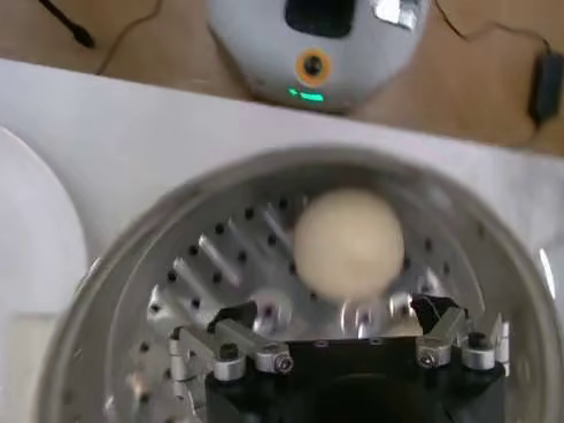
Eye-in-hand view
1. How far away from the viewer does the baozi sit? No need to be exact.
23 cm
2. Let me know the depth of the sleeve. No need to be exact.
This image doesn't seem to have a sleeve in it.
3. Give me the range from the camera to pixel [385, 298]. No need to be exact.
28 cm
